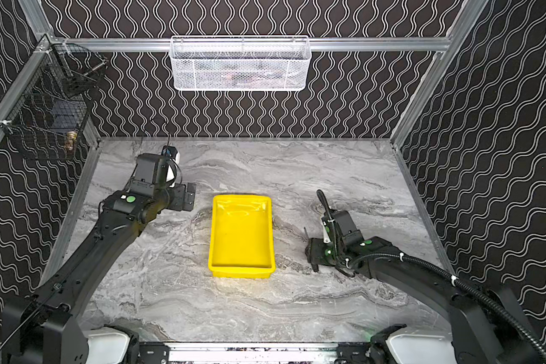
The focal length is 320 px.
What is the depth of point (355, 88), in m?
1.099
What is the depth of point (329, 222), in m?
0.727
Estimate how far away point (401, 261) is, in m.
0.573
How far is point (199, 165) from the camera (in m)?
1.151
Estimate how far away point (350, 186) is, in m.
1.098
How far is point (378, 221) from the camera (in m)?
1.006
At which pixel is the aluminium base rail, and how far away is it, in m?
(298, 362), 0.773 m
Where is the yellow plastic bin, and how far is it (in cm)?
(241, 244), 95.7 cm
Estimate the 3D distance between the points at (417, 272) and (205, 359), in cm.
53.1
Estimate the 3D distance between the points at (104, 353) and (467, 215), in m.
0.966
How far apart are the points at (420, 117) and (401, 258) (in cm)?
75.6
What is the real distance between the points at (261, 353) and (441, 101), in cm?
92.9
